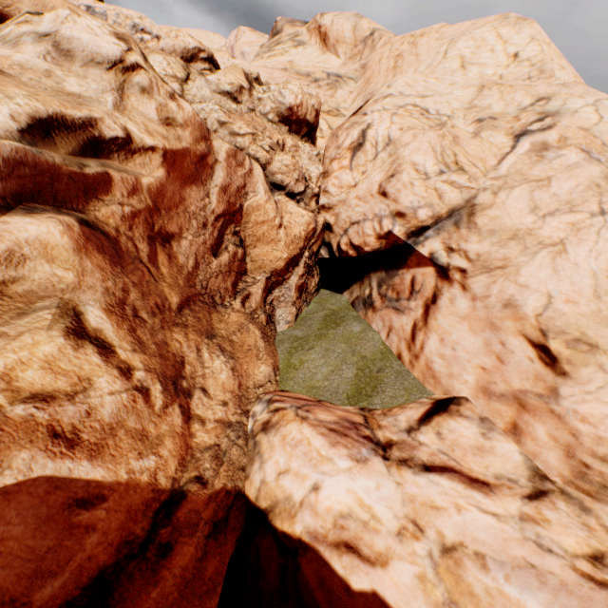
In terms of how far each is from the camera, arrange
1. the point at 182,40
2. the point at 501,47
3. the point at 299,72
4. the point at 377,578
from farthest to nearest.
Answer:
the point at 299,72 > the point at 182,40 > the point at 501,47 > the point at 377,578

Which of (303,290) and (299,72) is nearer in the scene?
(303,290)

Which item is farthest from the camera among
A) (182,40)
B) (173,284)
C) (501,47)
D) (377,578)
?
(182,40)

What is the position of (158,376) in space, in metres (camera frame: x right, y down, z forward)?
(-2.87, 1.43, 5.98)

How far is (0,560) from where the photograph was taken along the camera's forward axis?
10.4ft

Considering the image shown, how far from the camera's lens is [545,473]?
7.83m

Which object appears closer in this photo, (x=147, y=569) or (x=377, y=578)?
(x=147, y=569)

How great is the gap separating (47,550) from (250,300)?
931 centimetres

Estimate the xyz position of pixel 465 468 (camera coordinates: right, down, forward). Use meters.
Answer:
(4.32, 4.40, 8.11)

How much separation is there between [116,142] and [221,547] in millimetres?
8410

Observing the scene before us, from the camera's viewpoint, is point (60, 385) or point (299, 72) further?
point (299, 72)

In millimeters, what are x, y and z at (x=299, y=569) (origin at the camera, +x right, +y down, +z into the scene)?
(-84, 5227, 5984)

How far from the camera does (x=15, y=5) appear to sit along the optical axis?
12.6m

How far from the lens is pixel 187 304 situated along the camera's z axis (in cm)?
834

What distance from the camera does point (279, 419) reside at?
8.94 m

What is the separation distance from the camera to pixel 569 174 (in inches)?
374

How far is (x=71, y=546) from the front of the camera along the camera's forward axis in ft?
12.6

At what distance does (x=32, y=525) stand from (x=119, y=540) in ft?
4.21

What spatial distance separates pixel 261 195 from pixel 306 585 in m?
10.6

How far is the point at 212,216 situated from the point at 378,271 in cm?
818

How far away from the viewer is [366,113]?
48.8ft

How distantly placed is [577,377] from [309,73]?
27111mm

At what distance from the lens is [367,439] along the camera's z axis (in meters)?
8.57
